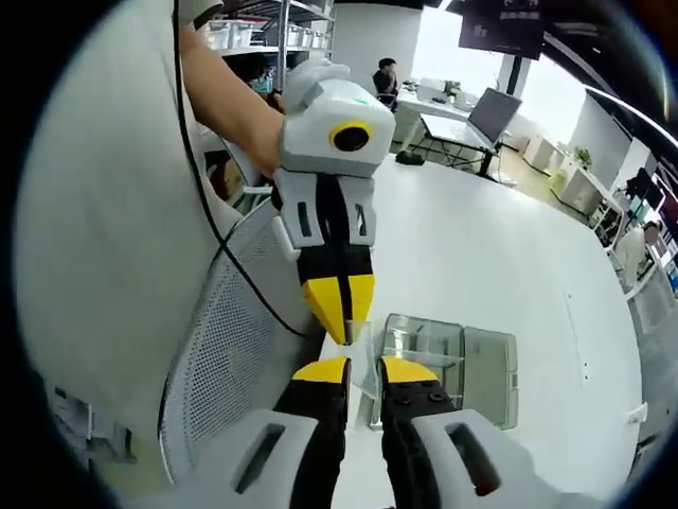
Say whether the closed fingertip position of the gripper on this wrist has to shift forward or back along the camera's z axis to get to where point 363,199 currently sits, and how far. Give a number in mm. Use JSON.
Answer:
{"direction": "forward", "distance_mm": 45}

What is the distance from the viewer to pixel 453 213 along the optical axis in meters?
0.543

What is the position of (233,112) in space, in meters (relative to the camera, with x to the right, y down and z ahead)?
(-0.141, -0.167, 0.187)

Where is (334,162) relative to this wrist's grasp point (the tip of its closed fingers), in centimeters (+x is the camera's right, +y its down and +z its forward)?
(-2.7, -12.2, 1.9)

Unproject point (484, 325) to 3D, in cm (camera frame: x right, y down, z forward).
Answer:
(23.1, 12.0, 34.3)

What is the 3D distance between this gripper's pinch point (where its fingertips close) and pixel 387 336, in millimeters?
162

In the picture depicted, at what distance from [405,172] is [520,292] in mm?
483

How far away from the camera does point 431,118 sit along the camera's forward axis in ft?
2.778

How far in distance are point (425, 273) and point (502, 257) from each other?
23.0 cm

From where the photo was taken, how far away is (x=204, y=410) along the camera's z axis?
0.143 m

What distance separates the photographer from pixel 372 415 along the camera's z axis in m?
0.211

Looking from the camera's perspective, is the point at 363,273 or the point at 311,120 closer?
the point at 311,120

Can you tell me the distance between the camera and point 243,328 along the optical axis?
228 millimetres

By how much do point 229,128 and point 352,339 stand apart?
25.8 cm

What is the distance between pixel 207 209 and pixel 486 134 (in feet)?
3.138

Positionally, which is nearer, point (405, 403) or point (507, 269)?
point (405, 403)

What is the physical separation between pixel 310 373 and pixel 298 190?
0.386ft

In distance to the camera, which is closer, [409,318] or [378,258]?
[409,318]

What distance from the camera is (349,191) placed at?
16.9cm

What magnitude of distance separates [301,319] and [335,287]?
202 mm

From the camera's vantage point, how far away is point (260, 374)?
0.769 feet

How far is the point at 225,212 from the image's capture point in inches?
8.68

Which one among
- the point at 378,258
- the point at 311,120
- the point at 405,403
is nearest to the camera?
the point at 405,403

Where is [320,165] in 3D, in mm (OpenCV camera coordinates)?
(-25, -65, 147)

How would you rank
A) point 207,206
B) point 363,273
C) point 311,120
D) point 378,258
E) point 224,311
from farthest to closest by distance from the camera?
point 378,258 → point 224,311 → point 207,206 → point 363,273 → point 311,120

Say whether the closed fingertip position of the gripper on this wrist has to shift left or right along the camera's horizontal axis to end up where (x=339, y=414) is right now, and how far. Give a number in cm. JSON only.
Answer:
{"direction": "left", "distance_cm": 1.7}

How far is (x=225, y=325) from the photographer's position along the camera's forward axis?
0.206m
